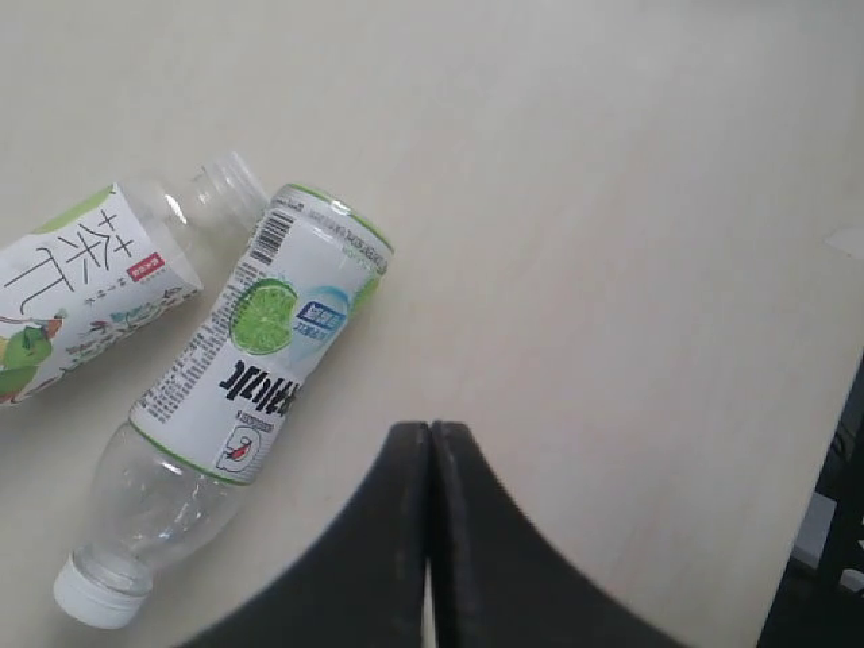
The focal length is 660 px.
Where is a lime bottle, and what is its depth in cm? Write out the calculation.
Pixel: (272, 351)
Opposite edges: (82, 621), (342, 204)
Apparent span = √((342 - 82)² + (621 - 204)²) = 491 px
Actual span ≈ 22.0 cm
Distance from the camera = focal length · actual span / apparent span = 660 · 22.0 / 491 = 29.6 cm
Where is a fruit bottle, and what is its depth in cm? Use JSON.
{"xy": [81, 284], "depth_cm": 31.2}
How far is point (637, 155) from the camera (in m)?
0.396
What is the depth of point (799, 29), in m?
0.410
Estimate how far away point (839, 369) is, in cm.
38.2
